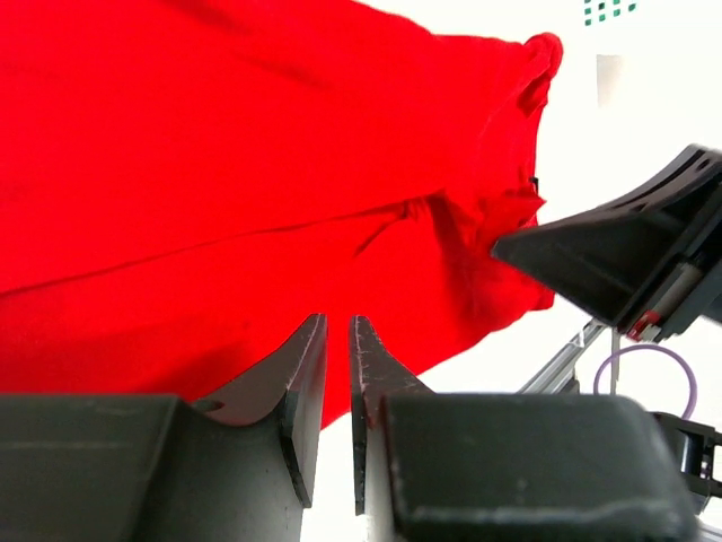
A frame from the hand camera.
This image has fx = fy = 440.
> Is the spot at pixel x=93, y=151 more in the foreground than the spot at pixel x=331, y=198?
yes
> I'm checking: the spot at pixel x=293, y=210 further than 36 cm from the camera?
no
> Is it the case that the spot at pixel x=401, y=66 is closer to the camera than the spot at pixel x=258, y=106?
no
